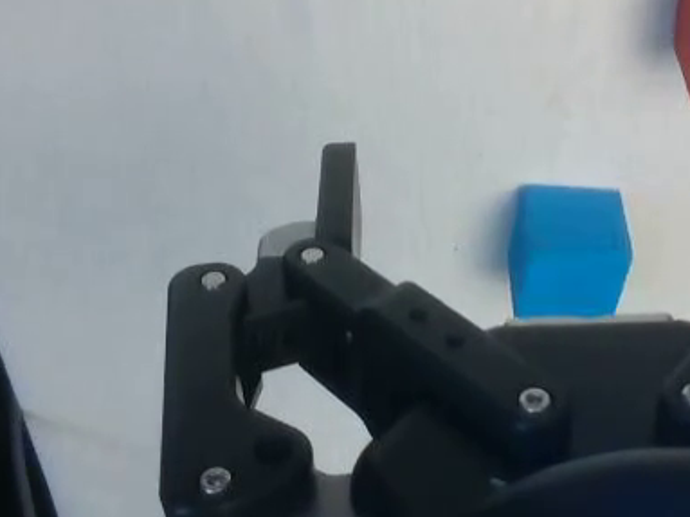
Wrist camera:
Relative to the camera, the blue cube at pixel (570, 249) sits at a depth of 0.51 m.
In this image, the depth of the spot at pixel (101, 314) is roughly 0.62 m.
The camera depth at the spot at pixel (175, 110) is 0.53 m.
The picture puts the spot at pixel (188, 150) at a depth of 0.54 m.
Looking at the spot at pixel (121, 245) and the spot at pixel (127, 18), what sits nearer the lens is the spot at pixel (127, 18).
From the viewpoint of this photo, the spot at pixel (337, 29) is 0.50 m away.
